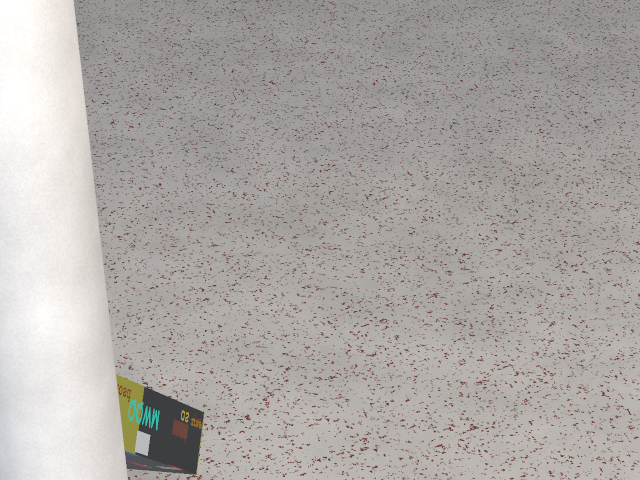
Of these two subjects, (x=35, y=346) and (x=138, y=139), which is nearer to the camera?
(x=35, y=346)

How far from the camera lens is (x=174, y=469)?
1.037 meters

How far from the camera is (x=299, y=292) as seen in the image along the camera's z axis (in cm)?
130.5

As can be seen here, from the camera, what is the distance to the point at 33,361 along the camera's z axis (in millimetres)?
584

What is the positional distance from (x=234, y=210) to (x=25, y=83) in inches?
34.57

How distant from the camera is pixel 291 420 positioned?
1.149 metres

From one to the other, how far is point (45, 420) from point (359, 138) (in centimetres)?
99.0

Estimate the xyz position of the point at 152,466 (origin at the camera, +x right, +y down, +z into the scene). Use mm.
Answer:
(-100, 135, 1034)

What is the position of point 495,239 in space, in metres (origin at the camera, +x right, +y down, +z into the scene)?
(0.141, 0.000, 1.396)

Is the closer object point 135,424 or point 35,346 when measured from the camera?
point 35,346

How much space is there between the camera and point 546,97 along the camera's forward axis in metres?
1.668

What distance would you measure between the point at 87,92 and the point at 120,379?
0.728m

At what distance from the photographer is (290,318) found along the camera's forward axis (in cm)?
126.9

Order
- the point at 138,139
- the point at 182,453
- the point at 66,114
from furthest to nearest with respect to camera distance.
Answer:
the point at 138,139, the point at 182,453, the point at 66,114

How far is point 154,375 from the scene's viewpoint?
1.192 meters

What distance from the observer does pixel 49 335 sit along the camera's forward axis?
581mm

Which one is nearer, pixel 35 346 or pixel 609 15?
pixel 35 346

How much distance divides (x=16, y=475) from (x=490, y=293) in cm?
74.8

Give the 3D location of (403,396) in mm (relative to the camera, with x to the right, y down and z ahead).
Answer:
(57, 107, 1181)

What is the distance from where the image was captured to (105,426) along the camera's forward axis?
60.7 centimetres

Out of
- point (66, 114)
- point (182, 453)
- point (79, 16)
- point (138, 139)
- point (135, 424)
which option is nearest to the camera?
point (66, 114)

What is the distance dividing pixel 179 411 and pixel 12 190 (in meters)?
0.483

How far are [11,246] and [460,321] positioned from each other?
740mm
